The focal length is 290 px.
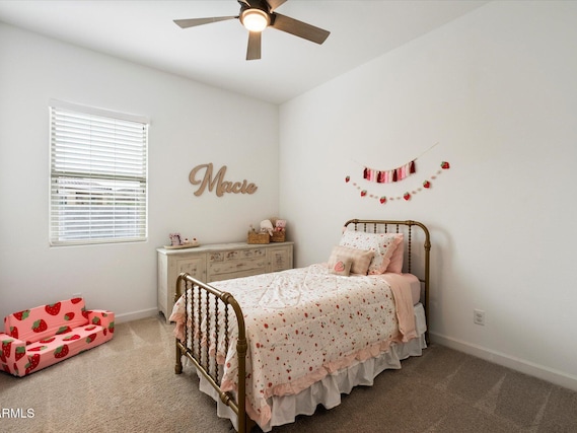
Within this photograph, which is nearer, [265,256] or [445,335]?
[445,335]

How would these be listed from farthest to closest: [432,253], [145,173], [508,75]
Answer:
[145,173] → [432,253] → [508,75]

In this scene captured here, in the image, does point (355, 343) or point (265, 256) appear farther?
point (265, 256)

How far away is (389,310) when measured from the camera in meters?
2.39

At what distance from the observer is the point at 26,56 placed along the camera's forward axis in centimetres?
280

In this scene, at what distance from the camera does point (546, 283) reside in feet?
7.34

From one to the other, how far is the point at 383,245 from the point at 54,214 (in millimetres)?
3302

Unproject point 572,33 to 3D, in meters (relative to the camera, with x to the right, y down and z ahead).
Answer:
(2.03, -1.30, 2.11)

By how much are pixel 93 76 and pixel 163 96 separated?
2.39 ft

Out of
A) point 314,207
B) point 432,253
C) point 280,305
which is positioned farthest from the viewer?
point 314,207

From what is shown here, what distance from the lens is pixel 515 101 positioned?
2361 millimetres

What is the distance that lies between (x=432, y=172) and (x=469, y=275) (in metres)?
1.00

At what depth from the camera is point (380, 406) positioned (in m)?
1.92

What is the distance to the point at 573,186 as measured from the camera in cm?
211

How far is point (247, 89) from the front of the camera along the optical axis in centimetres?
414

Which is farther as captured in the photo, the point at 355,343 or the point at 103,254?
the point at 103,254

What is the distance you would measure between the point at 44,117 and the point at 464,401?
432 centimetres

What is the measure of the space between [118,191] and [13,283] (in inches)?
50.1

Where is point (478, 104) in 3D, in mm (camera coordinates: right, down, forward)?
(1643, -966, 2559)

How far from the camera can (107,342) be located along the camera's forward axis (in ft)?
9.33

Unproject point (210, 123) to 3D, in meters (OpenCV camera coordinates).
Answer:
(-1.07, -1.28, 4.01)

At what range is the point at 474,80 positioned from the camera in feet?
8.48

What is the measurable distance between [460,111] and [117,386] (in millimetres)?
3597
